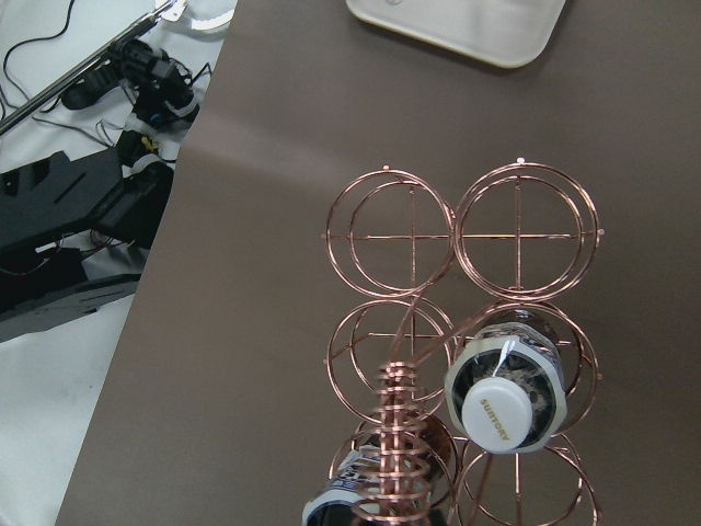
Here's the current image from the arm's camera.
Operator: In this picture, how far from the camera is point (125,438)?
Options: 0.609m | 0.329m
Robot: 0.609m
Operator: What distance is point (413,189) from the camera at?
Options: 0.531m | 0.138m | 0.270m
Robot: 0.531m
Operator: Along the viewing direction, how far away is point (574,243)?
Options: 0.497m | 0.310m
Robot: 0.497m
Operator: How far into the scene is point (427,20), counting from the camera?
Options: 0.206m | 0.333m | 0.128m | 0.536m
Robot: 0.536m
